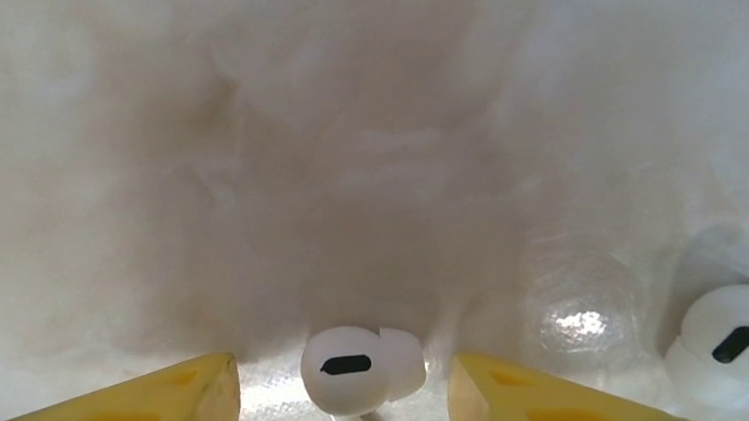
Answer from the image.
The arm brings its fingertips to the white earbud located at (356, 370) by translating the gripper 2 millimetres to the right, 8 millimetres up and 6 millimetres back.
